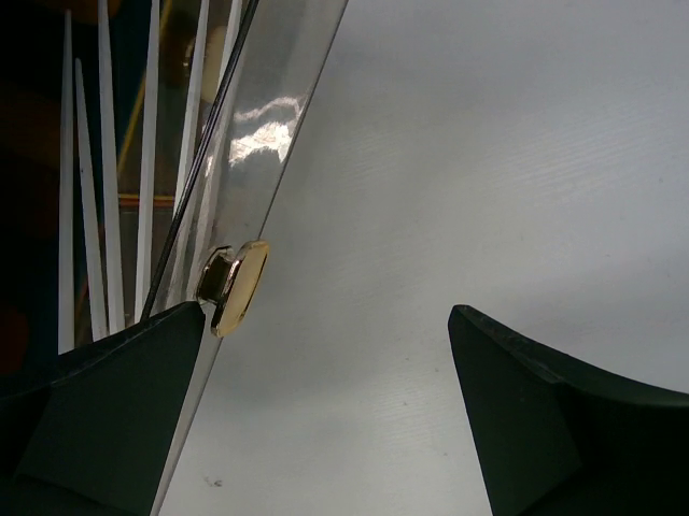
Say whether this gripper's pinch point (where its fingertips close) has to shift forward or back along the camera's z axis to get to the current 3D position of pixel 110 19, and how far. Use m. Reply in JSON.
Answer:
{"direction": "forward", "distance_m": 0.041}

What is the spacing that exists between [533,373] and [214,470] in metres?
0.38

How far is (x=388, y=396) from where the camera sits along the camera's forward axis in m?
0.35

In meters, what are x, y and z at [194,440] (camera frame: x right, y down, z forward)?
(-0.137, 0.164, 0.390)

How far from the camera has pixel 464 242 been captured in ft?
1.07

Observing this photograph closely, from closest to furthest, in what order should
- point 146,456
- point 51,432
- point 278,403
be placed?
1. point 51,432
2. point 146,456
3. point 278,403

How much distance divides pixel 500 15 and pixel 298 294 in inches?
10.27

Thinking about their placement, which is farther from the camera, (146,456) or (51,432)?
(146,456)

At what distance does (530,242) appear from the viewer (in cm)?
31.7

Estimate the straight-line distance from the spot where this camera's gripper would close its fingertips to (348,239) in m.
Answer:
0.20

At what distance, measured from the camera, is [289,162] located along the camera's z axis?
1.126 feet

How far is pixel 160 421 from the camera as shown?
0.12 meters

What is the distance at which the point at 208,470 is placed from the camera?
0.39 m

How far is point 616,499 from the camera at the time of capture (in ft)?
0.21

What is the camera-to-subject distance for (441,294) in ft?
1.09

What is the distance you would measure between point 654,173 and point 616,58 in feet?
0.28

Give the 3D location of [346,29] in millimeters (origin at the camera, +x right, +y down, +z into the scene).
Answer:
(4, -183, 323)

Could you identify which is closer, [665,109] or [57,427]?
[57,427]

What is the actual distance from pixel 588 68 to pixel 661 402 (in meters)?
0.31

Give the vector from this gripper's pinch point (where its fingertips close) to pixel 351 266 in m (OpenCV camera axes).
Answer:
(0.014, -0.016, 0.194)

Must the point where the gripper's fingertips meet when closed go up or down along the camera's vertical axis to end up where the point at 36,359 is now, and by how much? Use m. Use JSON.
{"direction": "down", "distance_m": 0.032}

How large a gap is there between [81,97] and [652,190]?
1.189 feet

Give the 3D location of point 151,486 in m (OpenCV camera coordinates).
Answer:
(-0.051, 0.060, 0.112)

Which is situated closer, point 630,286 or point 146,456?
point 146,456

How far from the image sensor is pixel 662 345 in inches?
12.15

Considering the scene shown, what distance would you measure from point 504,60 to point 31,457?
344 millimetres

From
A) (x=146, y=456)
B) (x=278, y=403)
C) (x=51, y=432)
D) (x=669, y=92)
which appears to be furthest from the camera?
(x=278, y=403)
